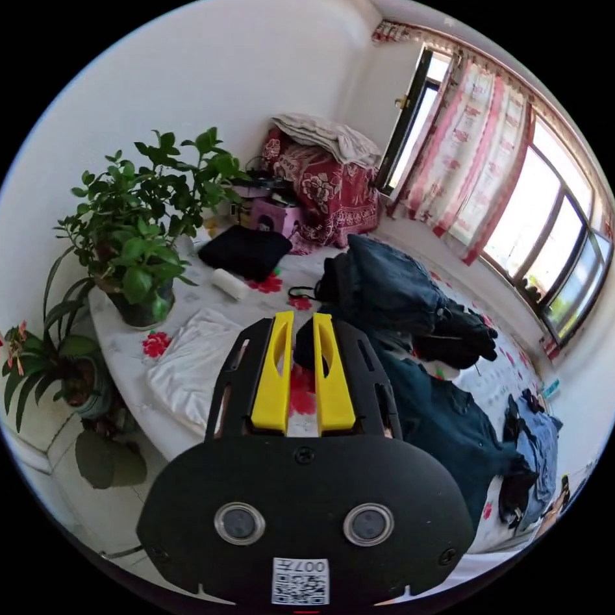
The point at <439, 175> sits 1117 millimeters from the camera.
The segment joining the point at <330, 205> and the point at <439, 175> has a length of 1277 millimeters.
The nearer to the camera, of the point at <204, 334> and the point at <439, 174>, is the point at <204, 334>.
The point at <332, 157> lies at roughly 776 millimeters from the camera.
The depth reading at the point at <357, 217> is 1260 millimeters.
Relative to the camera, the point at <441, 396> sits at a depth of 471 millimeters.
